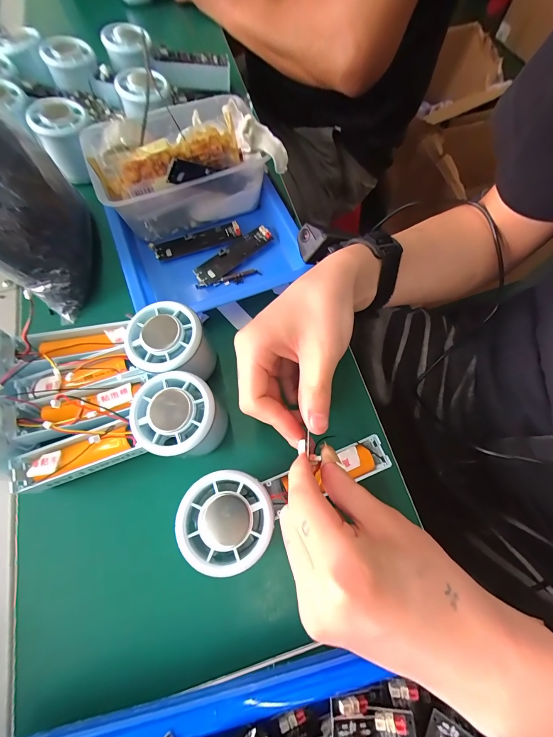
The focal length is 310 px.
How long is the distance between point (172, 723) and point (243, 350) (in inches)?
8.02

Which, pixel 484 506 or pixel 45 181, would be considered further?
pixel 484 506

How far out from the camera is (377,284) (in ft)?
0.835

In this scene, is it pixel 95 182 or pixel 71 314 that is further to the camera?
pixel 71 314

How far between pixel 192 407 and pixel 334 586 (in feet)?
0.429

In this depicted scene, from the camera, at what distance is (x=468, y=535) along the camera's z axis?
31.6 centimetres

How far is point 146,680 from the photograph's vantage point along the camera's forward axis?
201mm

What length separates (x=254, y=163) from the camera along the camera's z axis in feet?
0.962

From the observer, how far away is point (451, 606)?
13.9cm

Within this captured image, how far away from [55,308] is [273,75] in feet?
2.038

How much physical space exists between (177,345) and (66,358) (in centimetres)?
9.6

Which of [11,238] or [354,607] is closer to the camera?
[354,607]

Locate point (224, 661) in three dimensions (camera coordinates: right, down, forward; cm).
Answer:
(-3.5, 19.8, 20.9)

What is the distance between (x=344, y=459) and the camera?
230 mm

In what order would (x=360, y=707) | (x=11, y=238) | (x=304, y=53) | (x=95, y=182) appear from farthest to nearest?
(x=304, y=53)
(x=95, y=182)
(x=11, y=238)
(x=360, y=707)

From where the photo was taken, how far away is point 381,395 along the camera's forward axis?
36.6cm

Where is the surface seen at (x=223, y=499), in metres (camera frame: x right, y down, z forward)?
(-0.033, 0.081, 0.190)

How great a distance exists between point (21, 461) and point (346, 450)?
23.9 centimetres

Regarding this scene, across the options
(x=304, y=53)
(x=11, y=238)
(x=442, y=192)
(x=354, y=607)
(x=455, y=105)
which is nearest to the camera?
(x=354, y=607)

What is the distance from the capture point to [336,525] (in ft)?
0.488

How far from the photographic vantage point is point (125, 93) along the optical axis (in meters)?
0.329

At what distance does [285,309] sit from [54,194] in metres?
0.233

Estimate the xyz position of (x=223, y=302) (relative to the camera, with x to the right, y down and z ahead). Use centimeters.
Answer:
(-4.8, -6.0, 28.3)
